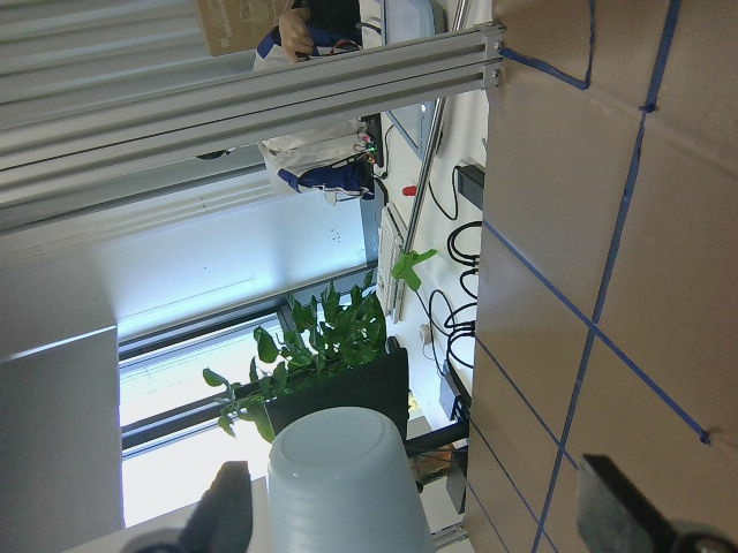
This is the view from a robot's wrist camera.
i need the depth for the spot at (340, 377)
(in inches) About 43.3 inches
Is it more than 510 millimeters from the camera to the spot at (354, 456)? No
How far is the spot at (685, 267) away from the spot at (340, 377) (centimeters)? About 75.8 centimeters
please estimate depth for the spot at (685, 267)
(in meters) About 0.449 meters
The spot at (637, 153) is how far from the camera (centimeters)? About 46.3 centimeters
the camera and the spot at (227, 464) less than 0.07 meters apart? No
